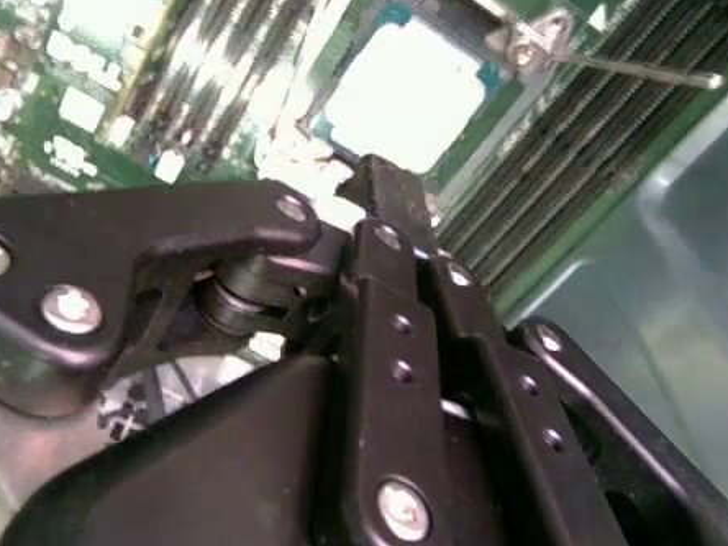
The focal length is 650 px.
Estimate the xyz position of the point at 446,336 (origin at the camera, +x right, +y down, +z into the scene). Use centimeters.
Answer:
(1.4, 1.1, 11.4)

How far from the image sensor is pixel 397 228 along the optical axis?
0.436 feet

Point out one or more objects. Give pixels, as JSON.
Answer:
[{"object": "thin retention lever", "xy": [645, 68]}]

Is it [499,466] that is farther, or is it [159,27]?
[159,27]

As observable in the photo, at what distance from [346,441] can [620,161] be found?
7.84 inches

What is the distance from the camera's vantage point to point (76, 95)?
227 millimetres

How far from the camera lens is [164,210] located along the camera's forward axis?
0.097 metres

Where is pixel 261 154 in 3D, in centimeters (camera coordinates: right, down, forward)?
(-3.8, -4.4, 23.7)

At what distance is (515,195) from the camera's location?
24.5cm

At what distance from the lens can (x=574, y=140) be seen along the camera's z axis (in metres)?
0.232

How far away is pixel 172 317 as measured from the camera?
10.9cm

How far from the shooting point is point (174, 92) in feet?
0.726

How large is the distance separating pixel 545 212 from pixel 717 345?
0.083 metres

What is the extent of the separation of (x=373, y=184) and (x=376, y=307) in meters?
0.059

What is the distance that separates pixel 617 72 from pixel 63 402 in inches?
8.14

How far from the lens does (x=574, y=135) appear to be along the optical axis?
231 mm

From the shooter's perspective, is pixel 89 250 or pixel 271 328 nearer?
pixel 89 250

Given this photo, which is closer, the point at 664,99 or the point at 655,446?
the point at 655,446
